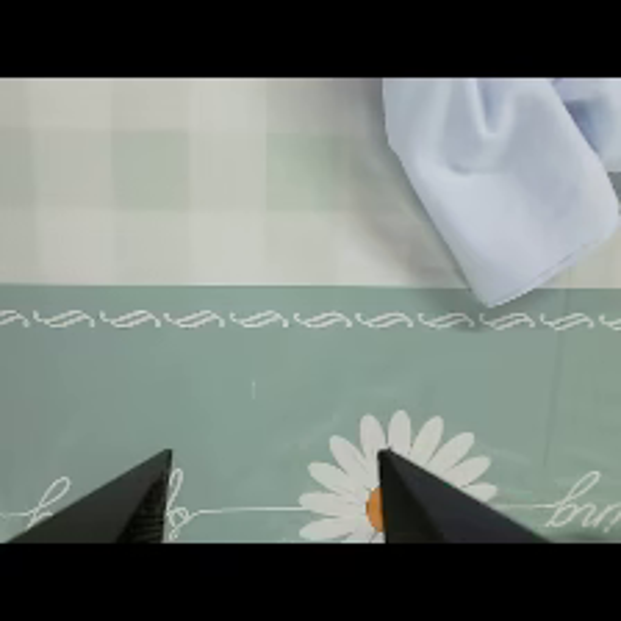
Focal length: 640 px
Question: What's the distance to the point at (x=18, y=367) from the camera position? Round it.
Answer: About 36 cm

Question: Let me check the distance from the point at (x=18, y=367) to the point at (x=508, y=403). Round it.
Answer: About 29 cm

Question: Give me the range from the camera to the point at (x=45, y=442). Round it.
Answer: About 37 cm

Question: How far does the point at (x=353, y=123) lie from the point of view of this shot? Round it.
Answer: About 35 cm

